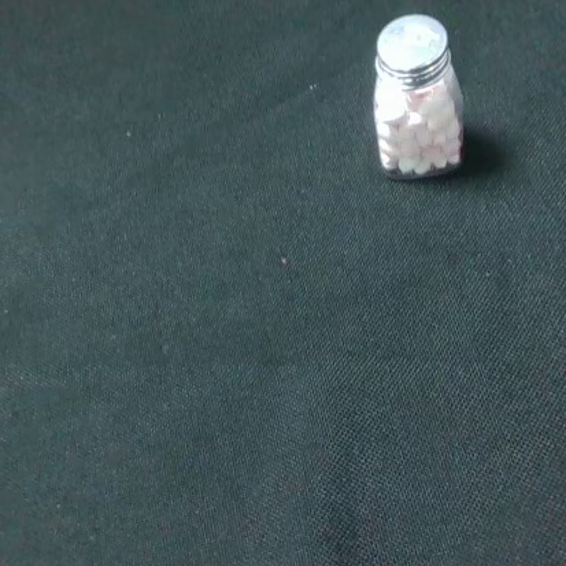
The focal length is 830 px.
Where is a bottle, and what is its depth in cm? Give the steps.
Location: (420, 103)
Edge pixels: (374, 97), (462, 97)
Size in pixels = 462 - 374 = 88 px
True size ≈ 4.2 cm
Distance = focal length × true size / size in pixels = 830 × 4.2 / 88 = 39.6 cm
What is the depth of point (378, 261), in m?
0.42
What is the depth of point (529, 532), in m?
0.35
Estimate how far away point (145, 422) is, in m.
0.41
